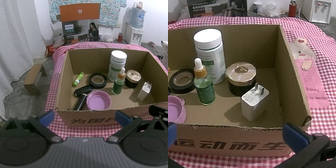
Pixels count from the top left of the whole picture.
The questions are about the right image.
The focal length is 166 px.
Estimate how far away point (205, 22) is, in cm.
50.3
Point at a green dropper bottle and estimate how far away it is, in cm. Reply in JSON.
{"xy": [204, 88], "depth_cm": 27.4}
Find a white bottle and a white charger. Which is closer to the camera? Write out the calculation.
White bottle: at (210, 56), depth ≈ 28.6 cm
White charger: at (254, 102), depth ≈ 24.9 cm
Comparison: 24.9 < 28.6
Closer to the camera: white charger
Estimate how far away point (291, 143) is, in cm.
10.2
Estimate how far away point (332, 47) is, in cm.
41.4
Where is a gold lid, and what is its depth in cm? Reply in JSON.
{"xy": [241, 78], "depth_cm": 29.7}
